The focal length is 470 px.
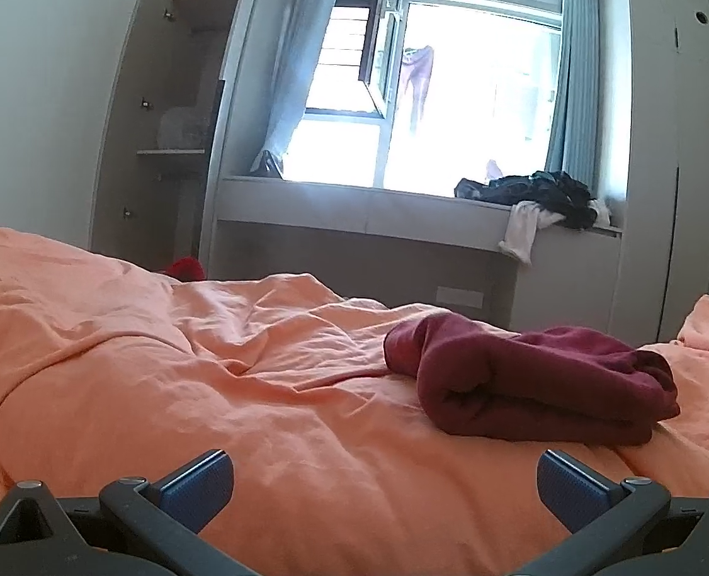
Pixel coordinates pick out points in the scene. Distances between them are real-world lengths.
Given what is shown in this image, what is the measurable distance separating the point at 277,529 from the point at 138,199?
2408 mm

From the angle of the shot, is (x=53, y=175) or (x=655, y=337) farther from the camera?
(x=655, y=337)

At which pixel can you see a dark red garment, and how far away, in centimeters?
[536, 387], 29.7 centimeters

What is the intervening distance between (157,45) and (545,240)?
2.19m

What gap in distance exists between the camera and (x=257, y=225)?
2.62 meters

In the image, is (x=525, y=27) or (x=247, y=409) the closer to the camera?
(x=247, y=409)

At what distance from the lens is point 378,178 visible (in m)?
2.72

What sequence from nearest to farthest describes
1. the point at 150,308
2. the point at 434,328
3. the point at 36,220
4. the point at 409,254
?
the point at 434,328
the point at 150,308
the point at 36,220
the point at 409,254

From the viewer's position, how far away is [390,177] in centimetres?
279.4

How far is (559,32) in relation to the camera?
248.6 centimetres

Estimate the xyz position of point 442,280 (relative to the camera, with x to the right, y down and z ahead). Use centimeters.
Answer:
(48.3, -4.5, 258.2)

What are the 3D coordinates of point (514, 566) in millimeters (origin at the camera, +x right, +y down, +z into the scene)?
(83, 145, 208)

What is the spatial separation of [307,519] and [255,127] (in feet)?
7.98

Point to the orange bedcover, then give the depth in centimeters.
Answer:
[191, 384], 32.5 centimeters

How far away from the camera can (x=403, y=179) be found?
2799mm

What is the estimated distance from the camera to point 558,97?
2.38m

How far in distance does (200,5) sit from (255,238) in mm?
1406

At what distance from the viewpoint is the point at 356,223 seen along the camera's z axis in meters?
2.10

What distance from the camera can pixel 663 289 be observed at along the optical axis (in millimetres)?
1914
